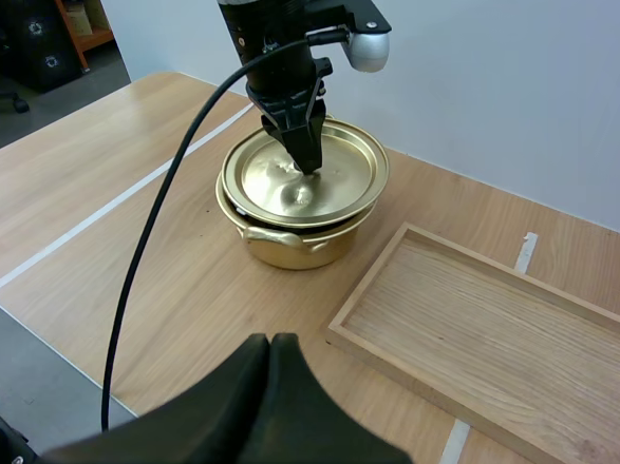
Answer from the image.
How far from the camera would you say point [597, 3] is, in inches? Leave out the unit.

14.1

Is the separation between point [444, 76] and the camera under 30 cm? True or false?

False

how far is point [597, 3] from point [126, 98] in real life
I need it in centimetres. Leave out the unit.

63.6

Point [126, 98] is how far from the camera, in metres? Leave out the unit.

0.672

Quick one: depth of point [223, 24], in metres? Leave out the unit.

0.608

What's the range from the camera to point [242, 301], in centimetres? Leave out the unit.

40.6

